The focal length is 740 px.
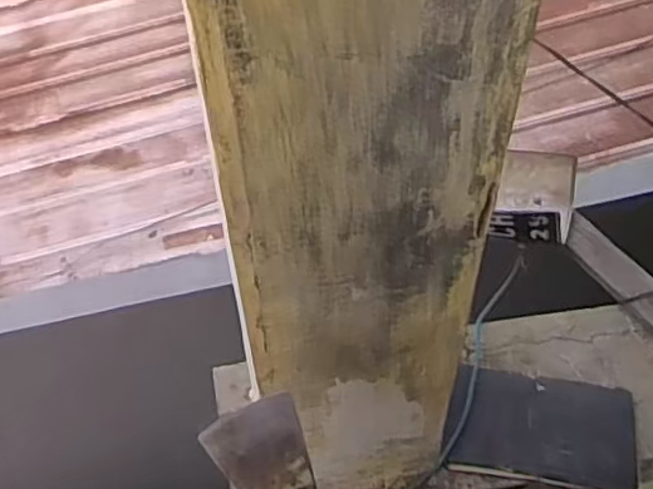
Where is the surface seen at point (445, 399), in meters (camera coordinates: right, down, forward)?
(0.126, 0.165, 0.781)

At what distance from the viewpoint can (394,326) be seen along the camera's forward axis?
2.105 ft

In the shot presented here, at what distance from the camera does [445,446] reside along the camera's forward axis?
2.928ft

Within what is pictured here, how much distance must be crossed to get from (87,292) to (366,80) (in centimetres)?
233.3

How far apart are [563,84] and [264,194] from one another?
8.365 ft

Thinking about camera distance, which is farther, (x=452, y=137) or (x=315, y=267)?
(x=315, y=267)

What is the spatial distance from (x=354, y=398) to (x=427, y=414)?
110 mm

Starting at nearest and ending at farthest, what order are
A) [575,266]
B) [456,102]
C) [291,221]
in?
1. [456,102]
2. [291,221]
3. [575,266]

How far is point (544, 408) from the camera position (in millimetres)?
929

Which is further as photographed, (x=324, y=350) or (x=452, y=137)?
(x=324, y=350)

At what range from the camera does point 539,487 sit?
2.943 feet

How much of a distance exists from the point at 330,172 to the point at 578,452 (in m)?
0.605

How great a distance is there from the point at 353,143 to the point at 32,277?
240.0 cm

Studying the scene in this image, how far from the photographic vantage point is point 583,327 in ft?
3.309

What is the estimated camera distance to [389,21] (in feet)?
1.326

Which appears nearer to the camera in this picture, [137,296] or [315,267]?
[315,267]

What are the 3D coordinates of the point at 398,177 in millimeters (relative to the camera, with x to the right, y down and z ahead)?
(49, -45, 498)

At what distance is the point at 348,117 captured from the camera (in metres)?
0.449

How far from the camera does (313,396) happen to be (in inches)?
27.82

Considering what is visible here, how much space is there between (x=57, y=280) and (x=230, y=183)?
2.328 metres

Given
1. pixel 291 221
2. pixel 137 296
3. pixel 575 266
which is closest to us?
pixel 291 221

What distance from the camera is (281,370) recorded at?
0.649 meters

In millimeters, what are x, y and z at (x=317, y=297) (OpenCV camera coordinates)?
(-7, 42, 584)
